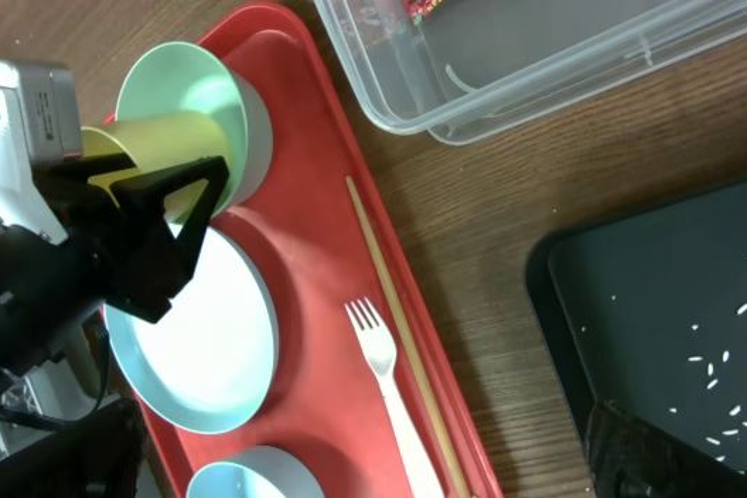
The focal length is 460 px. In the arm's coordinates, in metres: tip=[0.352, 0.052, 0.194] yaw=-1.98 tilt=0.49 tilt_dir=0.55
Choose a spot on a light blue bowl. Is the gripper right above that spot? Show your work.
Light blue bowl: at (279, 487)
Going straight down, the gripper lands at: (501, 263)
Error right in the picture ≈ -0.142 m
Error up in the picture ≈ -0.170 m
Picture right, in the arm's axes = (cos(yaw), sin(yaw)) = (cos(-1.98), sin(-1.98)) = (-0.398, -0.917)
Picture up, in the arm's axes = (-sin(yaw), cos(yaw)) = (0.917, -0.398)
Move = error right × picture right + error up × picture up = -0.142 × (-0.398, -0.917) + (-0.170) × (0.917, -0.398) = (-0.099, 0.198) m
New position = tip + move = (0.352, 0.052) + (-0.099, 0.198) = (0.253, 0.250) m
Distance to move = √((-0.099)² + 0.198²) = 0.221 m
Lined up (within 0.02 m)? 0.221 ≥ 0.02, so no
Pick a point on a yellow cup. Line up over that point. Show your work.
Yellow cup: at (166, 140)
Going straight down, the gripper lands at: (501, 263)
Error right in the picture ≈ -0.190 m
Error up in the picture ≈ 0.074 m
Picture right, in the arm's axes = (cos(yaw), sin(yaw)) = (cos(-1.98), sin(-1.98)) = (-0.398, -0.917)
Picture up, in the arm's axes = (-sin(yaw), cos(yaw)) = (0.917, -0.398)
Move = error right × picture right + error up × picture up = -0.190 × (-0.398, -0.917) + 0.074 × (0.917, -0.398) = (0.143, 0.145) m
New position = tip + move = (0.352, 0.052) + (0.143, 0.145) = (0.495, 0.197) m
Distance to move = √(0.143² + 0.145²) = 0.204 m
Lined up already (within 0.02 m)? 0.204 ≥ 0.02, so no
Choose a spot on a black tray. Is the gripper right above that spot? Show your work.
Black tray: at (647, 273)
Going straight down, the gripper lands at: (501, 263)
Error right in the picture ≈ 0.076 m
Error up in the picture ≈ 0.000 m
Picture right, in the arm's axes = (cos(yaw), sin(yaw)) = (cos(-1.98), sin(-1.98)) = (-0.398, -0.917)
Picture up, in the arm's axes = (-sin(yaw), cos(yaw)) = (0.917, -0.398)
Move = error right × picture right + error up × picture up = 0.076 × (-0.398, -0.917) + 0.000 × (0.917, -0.398) = (-0.030, -0.070) m
New position = tip + move = (0.352, 0.052) + (-0.030, -0.070) = (0.322, -0.018) m
Distance to move = √((-0.030)² + (-0.070)²) = 0.076 m
Lined up (within 0.02 m)? 0.076 ≥ 0.02, so no
